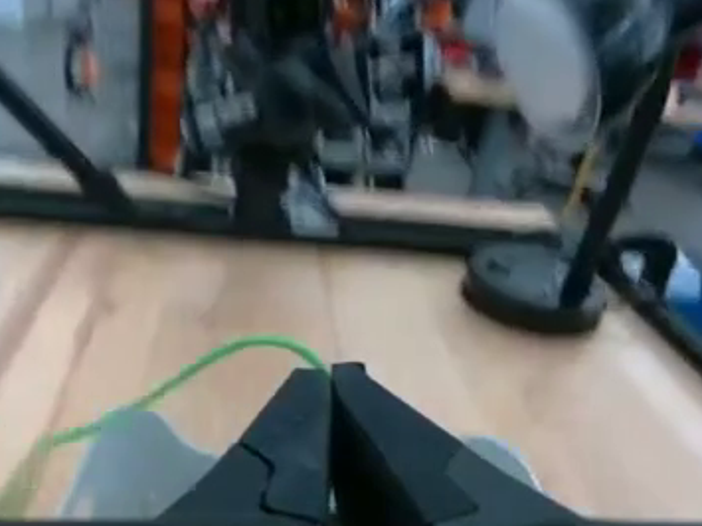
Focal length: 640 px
**Question:** Which is further off, point (42, 182) or point (228, 420)?
**Answer:** point (42, 182)

**Question:** what's the real distance point (574, 70) to point (546, 99)
(in inches)
**Answer:** 1.3

**Question:** How much farther away does point (542, 14) sit than point (505, 461) in inches?
**Answer:** 4.9

**Question:** I need to know if point (574, 70) is closer than 8 inches to the camera.
**Answer:** nope

**Question:** Is point (651, 297) less than 40 inches from the camera?
**Answer:** yep

**Question:** How far into the scene is point (546, 99), counting from the camera in inches?
**Answer:** 17.8

**Question:** What's the distance between point (505, 461) and point (651, 297) in inches?
**Answer:** 16.6

**Question:** Taking depth into account, what's the distance between point (42, 182) and point (542, 14) in inches?
**Answer:** 20.4

